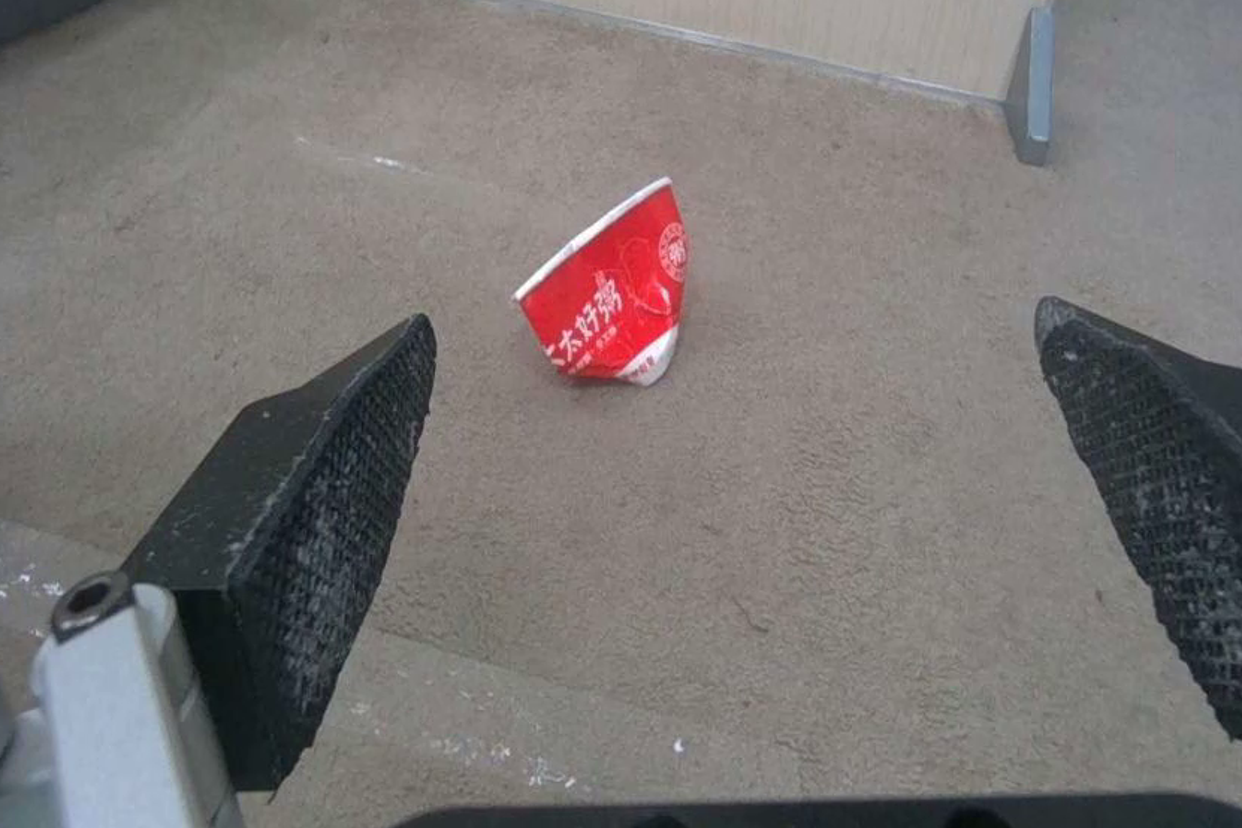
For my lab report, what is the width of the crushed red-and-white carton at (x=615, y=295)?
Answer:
13.4 centimeters
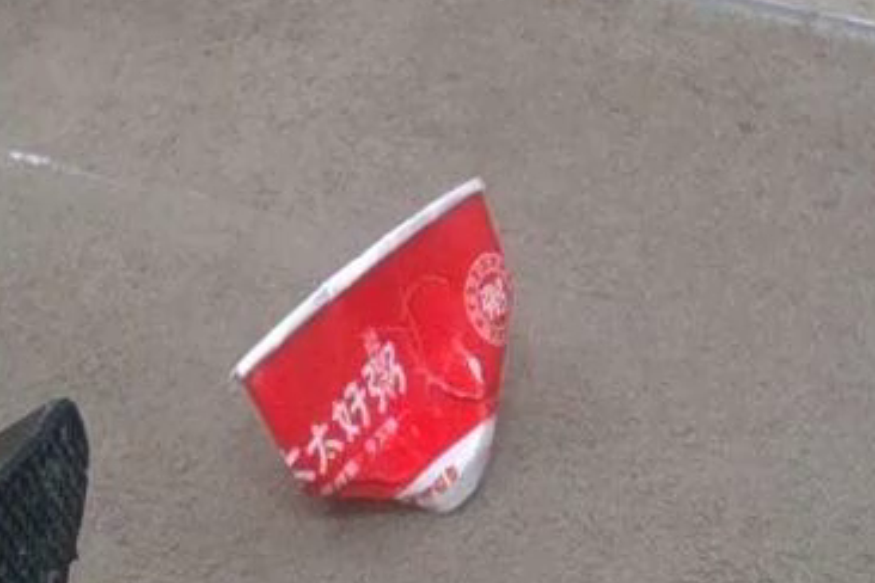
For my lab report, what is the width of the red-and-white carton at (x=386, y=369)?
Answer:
13.5 centimeters
